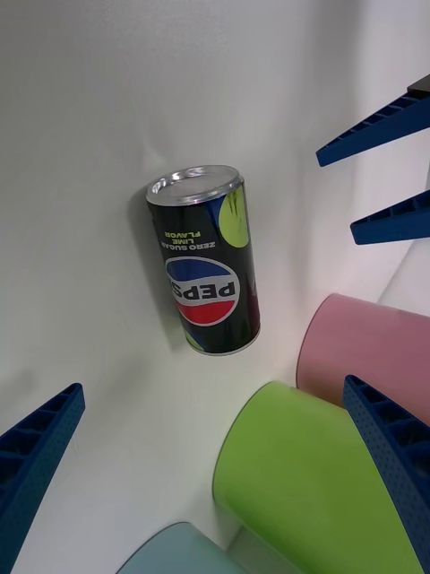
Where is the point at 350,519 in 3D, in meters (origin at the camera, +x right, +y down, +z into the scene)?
(0.109, 0.179, 0.271)

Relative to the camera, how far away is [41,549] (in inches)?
7.98

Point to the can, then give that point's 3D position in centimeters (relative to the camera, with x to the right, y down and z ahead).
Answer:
(209,265), at (-0.1, -1.3, 18.4)

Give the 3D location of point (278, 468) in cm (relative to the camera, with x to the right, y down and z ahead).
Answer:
(6.0, 16.0, 31.2)

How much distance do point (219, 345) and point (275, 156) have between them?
0.545ft

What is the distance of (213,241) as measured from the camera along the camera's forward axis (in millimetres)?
176

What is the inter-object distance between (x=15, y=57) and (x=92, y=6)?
0.044 meters

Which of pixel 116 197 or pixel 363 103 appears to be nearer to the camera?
pixel 116 197

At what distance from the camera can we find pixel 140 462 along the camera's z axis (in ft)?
0.830

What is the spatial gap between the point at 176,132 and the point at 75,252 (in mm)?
90

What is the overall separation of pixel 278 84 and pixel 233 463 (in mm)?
329

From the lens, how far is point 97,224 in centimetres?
17.7

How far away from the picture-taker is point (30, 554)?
0.649ft

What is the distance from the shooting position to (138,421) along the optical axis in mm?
241

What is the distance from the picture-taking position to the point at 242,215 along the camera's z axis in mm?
182

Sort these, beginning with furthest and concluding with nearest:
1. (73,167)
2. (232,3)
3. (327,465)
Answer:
(327,465)
(232,3)
(73,167)

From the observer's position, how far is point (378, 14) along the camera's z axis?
36.8 cm

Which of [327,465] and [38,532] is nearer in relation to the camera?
[38,532]
